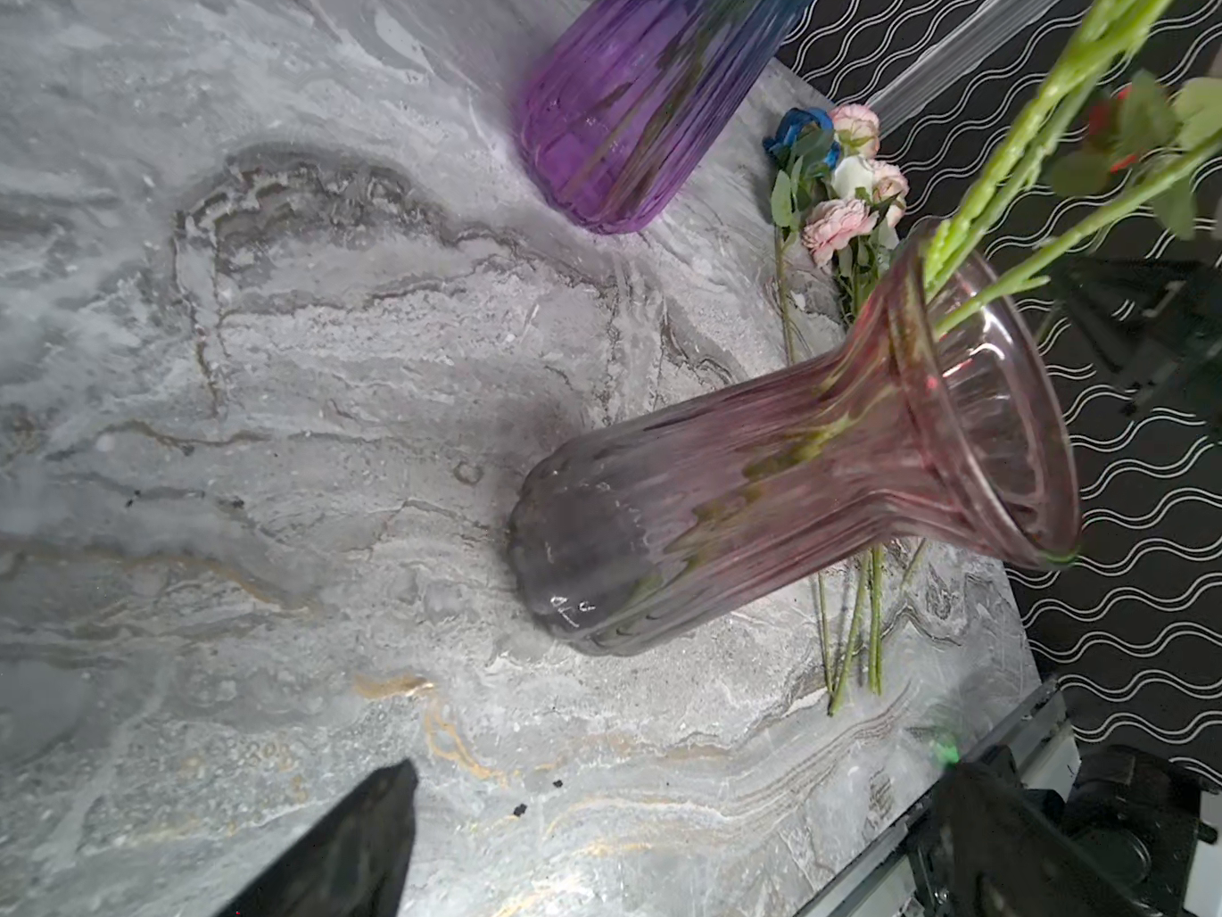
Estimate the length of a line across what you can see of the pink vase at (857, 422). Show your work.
Physical span ≈ 21.4 cm
Endpoints: (521, 495), (1049, 382)
Apparent span = sqrt((1049 - 521)^2 + (495 - 382)^2) = 540 px
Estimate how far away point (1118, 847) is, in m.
0.380
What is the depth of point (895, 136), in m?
0.858
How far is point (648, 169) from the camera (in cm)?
35.2
